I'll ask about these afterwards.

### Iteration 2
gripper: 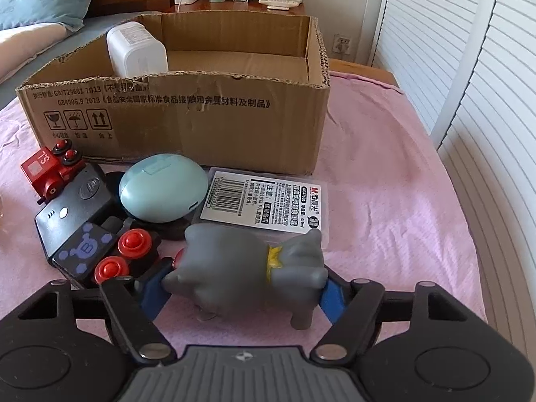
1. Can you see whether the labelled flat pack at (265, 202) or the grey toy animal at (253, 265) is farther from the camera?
labelled flat pack
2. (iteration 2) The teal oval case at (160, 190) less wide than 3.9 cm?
No

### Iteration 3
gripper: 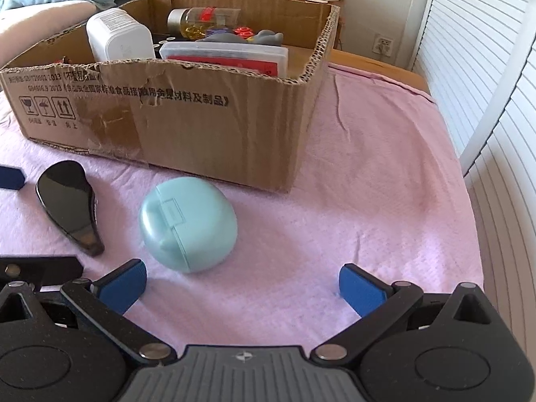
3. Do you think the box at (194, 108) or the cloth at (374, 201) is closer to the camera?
box
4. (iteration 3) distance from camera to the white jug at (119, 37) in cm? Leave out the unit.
19
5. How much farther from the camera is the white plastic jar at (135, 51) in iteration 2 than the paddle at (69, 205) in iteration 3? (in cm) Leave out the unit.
6
